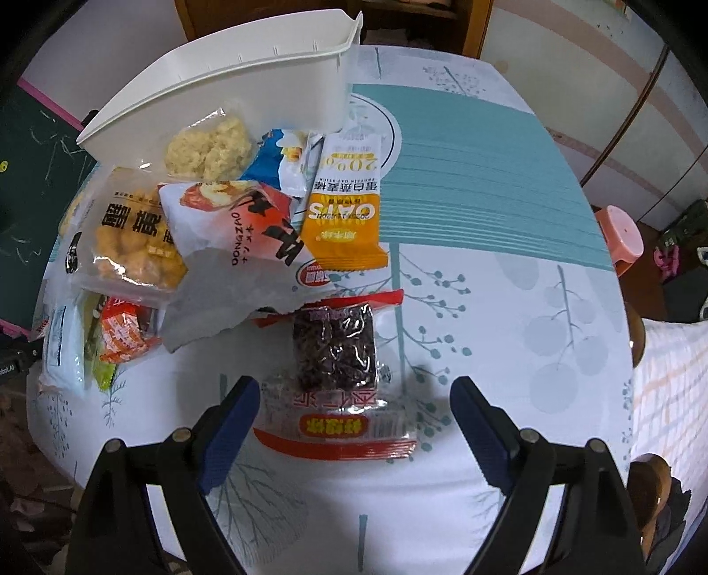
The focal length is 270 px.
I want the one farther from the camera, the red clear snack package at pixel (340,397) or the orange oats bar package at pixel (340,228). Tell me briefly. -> The orange oats bar package sits farther back.
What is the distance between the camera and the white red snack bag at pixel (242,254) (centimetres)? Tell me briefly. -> That's 9.9 centimetres.
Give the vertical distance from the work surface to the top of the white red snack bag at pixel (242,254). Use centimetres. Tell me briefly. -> It reaches 6.5 centimetres.
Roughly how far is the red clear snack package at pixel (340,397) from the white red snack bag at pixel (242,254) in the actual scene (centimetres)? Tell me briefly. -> I get 7.8 centimetres.
